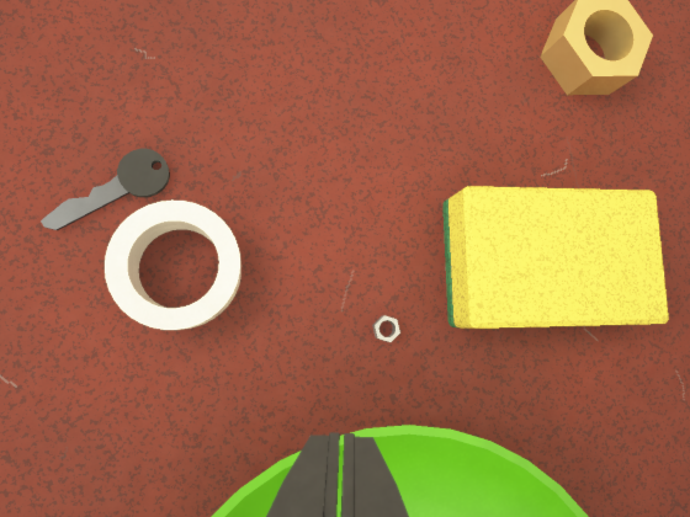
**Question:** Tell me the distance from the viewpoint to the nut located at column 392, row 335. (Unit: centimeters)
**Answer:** 22.0 centimeters.

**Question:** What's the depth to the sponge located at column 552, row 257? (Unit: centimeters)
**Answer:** 21.1 centimeters.

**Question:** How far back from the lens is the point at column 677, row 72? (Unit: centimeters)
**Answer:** 26.3 centimeters.

